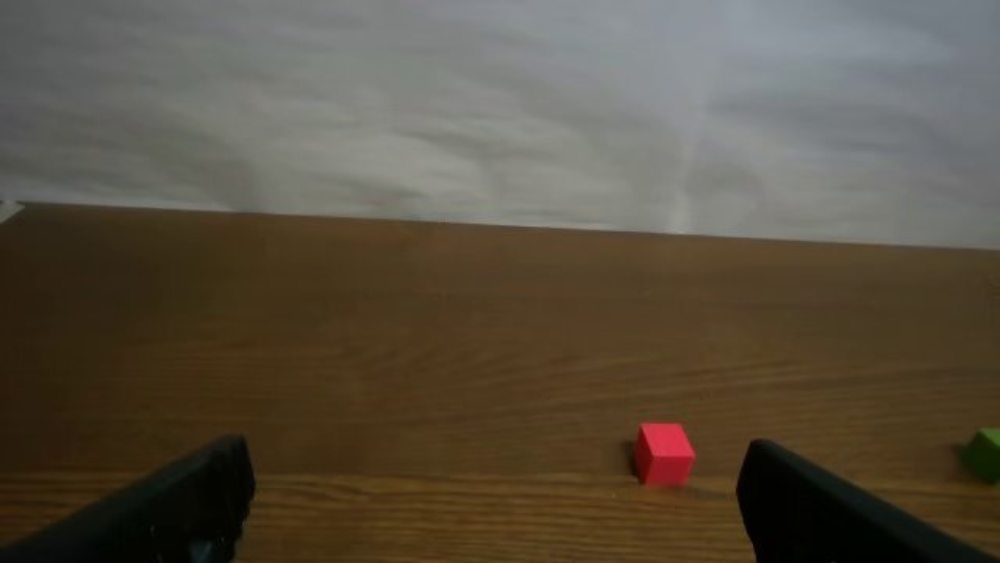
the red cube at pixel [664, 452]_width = 3.5 centimeters.
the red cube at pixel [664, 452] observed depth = 30.3 centimeters.
